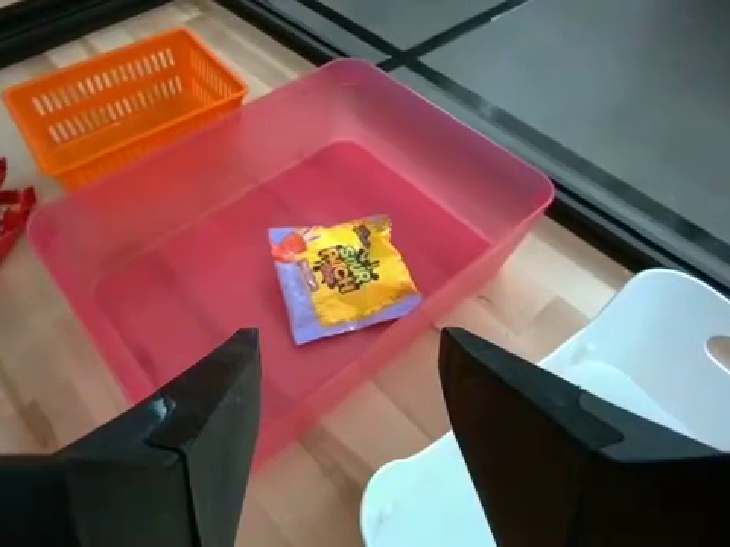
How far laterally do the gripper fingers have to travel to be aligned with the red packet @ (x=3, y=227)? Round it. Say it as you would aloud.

left: twenty-three centimetres

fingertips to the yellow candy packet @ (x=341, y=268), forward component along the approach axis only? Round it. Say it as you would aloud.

twenty centimetres

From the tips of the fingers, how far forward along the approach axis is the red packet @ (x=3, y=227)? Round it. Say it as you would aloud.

twenty-four centimetres

